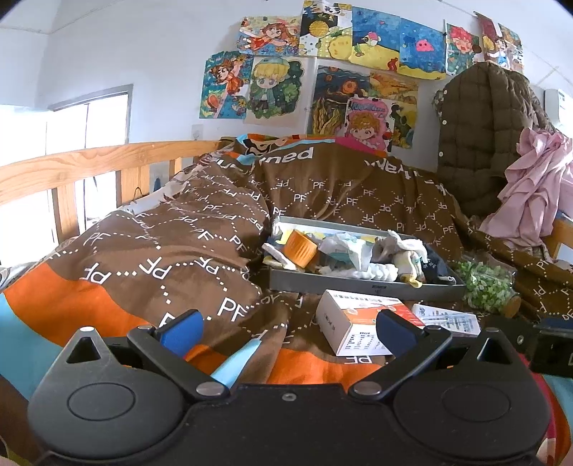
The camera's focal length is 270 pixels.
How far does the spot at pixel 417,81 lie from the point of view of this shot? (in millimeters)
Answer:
1050 mm.
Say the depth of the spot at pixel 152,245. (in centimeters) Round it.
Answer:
28 cm.
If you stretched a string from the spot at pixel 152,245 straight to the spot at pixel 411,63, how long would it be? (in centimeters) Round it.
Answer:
141 cm.
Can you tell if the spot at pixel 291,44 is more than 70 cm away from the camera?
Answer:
Yes.
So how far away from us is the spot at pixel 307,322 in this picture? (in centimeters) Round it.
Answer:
31 cm.
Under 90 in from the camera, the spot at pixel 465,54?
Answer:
Yes.
